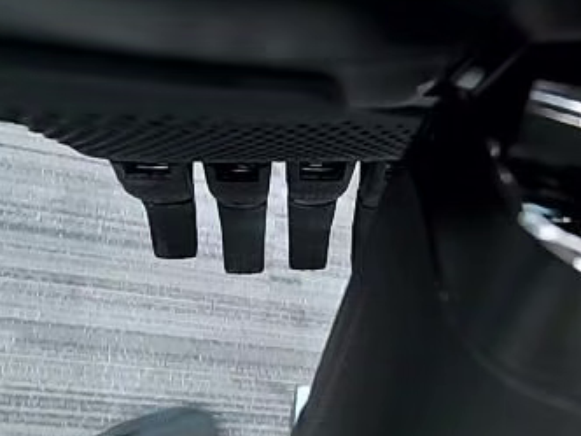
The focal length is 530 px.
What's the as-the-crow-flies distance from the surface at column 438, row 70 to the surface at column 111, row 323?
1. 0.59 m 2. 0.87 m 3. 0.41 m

1. 0.59 m

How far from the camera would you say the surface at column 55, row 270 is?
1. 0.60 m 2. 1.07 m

1. 0.60 m

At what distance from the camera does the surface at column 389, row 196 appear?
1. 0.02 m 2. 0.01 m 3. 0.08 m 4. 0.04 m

3. 0.08 m

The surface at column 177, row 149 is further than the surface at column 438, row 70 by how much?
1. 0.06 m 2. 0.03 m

2. 0.03 m

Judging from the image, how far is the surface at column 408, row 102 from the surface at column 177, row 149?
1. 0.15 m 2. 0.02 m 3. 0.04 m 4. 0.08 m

3. 0.04 m

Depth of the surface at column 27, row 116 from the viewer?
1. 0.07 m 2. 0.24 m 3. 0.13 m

1. 0.07 m

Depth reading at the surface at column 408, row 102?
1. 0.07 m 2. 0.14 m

1. 0.07 m

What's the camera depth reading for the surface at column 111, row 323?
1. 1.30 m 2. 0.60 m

2. 0.60 m

